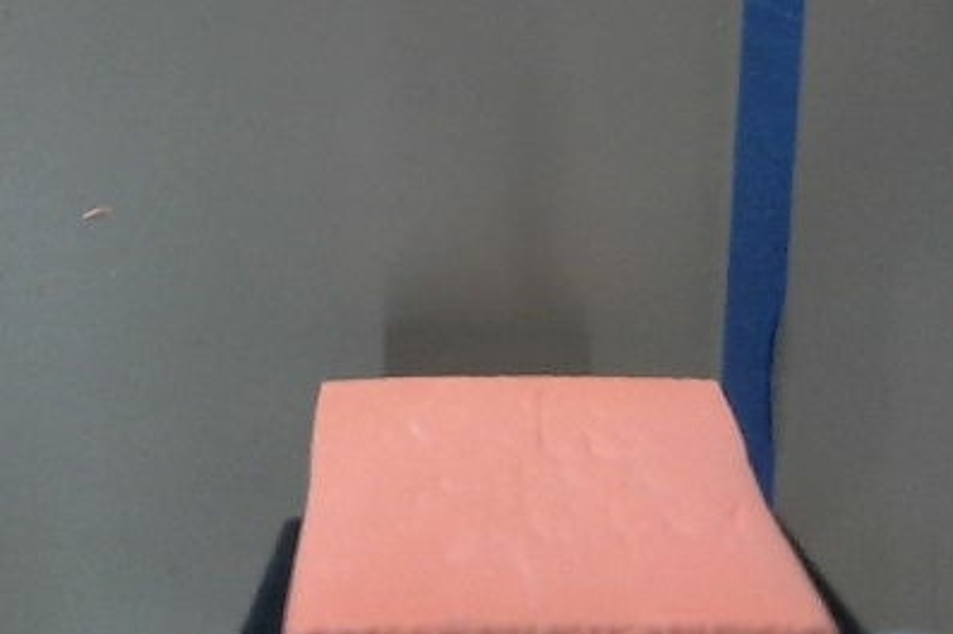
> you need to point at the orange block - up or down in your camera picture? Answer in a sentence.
In the gripper's camera frame, the direction toward the orange block is up.
